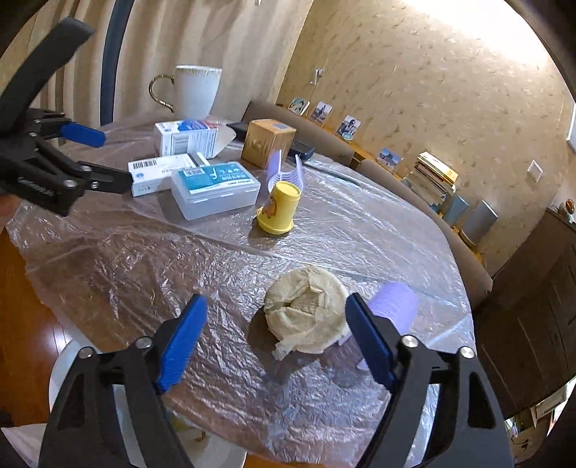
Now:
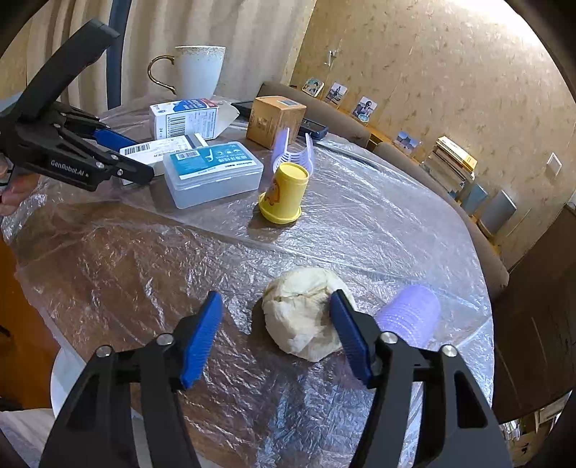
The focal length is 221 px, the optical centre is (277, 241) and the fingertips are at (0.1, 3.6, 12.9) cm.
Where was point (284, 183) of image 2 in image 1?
[281, 199]
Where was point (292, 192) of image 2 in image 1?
[287, 206]
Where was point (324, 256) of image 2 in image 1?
[314, 261]
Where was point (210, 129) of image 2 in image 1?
[209, 149]
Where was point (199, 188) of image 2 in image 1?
[207, 202]
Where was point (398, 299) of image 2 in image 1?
[378, 297]
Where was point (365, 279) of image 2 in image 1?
[350, 280]
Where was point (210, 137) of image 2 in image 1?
[209, 156]
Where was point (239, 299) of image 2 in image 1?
[244, 296]
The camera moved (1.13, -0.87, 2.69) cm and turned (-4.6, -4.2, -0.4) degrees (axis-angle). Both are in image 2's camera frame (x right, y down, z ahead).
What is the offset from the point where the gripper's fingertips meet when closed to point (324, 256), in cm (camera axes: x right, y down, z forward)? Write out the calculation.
Match in image 1: (314, 261)
Lens distortion: too large to triangulate
Estimated depth ≈ 16.7 cm
Right of the camera ≈ 3.7 cm
Down from the camera ≈ 1.2 cm
From the fingertips = (right, down, depth) - fingertips = (3.7, 1.2, 16.7) - (0.1, 3.6, 12.9) = (3.6, -2.4, 3.8) cm
Is that point where the fingertips would close? no
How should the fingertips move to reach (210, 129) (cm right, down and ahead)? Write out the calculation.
Match in image 1: (209, 149)
Lens distortion: too large to triangulate
Estimated depth ≈ 23.3 cm
Right of the camera ≈ -8.0 cm
Down from the camera ≈ -13.5 cm
From the fingertips = (right, down, depth) - fingertips = (-8.0, -13.5, 23.3) - (0.1, 3.6, 12.9) = (-8.1, -17.1, 10.4) cm
Is that point where the fingertips would close? no
